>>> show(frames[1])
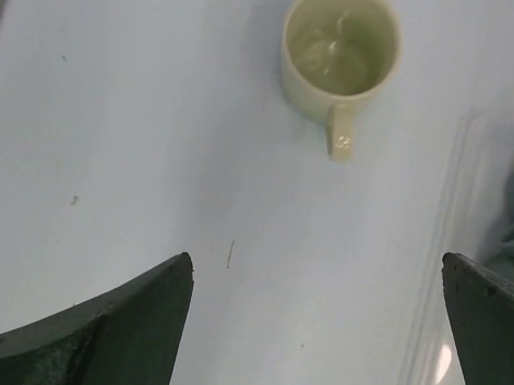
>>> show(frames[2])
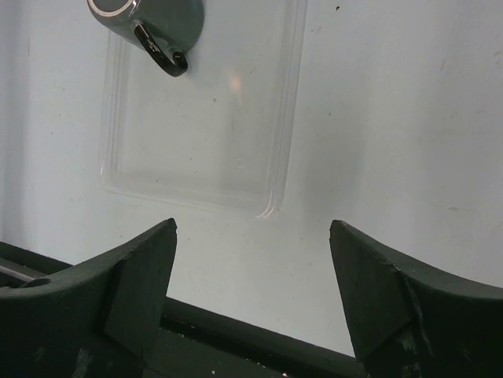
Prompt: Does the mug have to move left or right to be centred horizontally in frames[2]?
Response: right

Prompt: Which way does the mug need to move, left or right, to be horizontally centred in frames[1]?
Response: left

